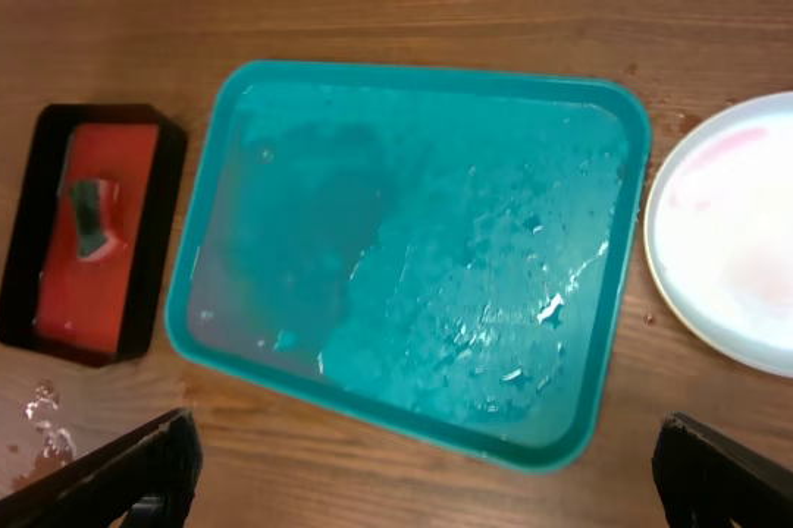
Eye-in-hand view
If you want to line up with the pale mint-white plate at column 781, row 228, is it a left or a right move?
Right.
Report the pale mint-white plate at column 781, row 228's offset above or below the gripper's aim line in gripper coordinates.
4 cm down.
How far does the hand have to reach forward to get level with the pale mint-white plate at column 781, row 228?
Approximately 24 cm.
